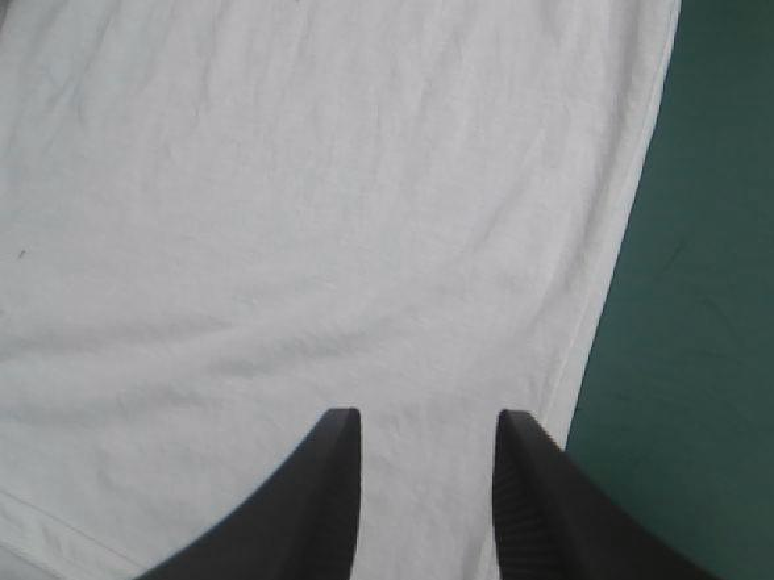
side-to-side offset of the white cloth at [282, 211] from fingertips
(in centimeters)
Left 7.1 cm
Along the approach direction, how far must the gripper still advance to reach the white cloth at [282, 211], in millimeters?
213 mm
